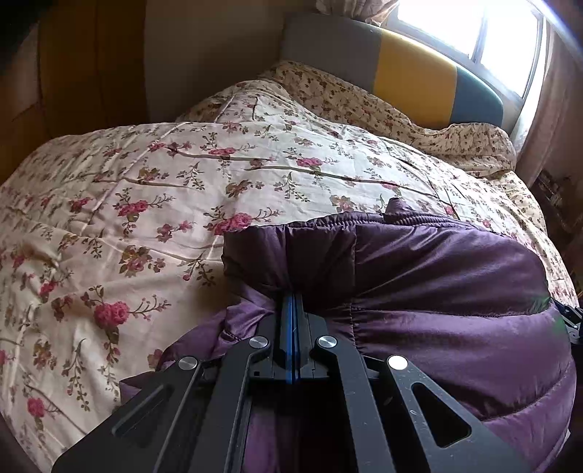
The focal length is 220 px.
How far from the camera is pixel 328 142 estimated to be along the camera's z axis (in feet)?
0.98

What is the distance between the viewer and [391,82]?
2.131 feet

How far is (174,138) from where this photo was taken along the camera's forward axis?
0.24 meters

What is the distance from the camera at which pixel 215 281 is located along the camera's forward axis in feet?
0.45

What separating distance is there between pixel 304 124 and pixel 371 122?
410mm

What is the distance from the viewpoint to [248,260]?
11.6 centimetres

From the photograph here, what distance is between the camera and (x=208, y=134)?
246 millimetres

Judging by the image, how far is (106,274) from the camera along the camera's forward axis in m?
0.12

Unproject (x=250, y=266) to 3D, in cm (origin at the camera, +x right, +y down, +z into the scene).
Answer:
(-2.2, 1.2, 11.6)

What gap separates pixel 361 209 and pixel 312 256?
4.69 inches

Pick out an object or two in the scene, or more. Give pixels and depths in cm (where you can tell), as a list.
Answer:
- bright window [473,28]
- headboard [411,69]: 59.7 cm
- floral bedspread [145,203]: 17.0 cm

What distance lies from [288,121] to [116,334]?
1.653 feet

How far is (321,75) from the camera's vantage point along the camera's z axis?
66.0 centimetres

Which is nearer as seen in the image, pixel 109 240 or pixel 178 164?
pixel 109 240

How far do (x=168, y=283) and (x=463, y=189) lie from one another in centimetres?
44.6

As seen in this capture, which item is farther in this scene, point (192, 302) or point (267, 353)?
point (192, 302)

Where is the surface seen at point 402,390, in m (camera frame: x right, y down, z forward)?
(0.032, 0.043, 0.049)

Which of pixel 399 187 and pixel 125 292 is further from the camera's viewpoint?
pixel 399 187
